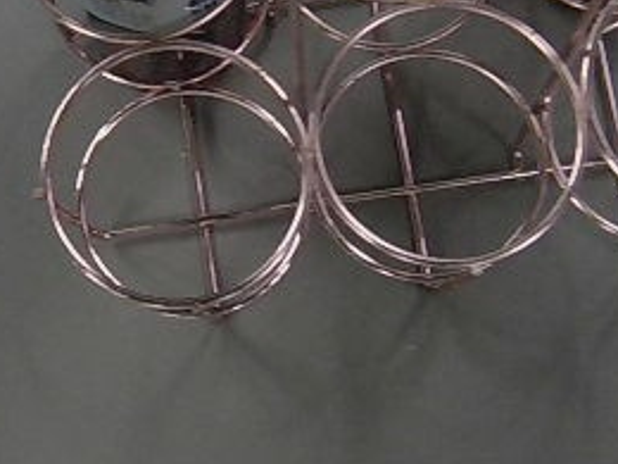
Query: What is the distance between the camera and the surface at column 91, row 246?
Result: 453 mm, roughly.
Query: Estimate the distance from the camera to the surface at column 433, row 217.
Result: Around 462 mm.
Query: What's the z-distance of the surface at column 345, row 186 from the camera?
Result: It's roughly 465 mm from the lens.
